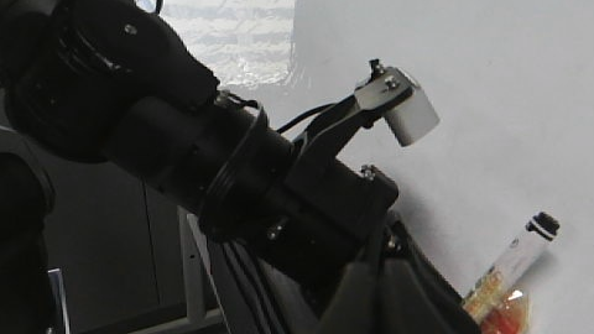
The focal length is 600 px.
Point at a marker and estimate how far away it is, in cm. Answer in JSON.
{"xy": [517, 260], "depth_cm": 33.7}
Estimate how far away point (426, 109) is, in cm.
28.8
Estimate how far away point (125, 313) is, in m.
1.272
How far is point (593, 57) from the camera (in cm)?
39.5
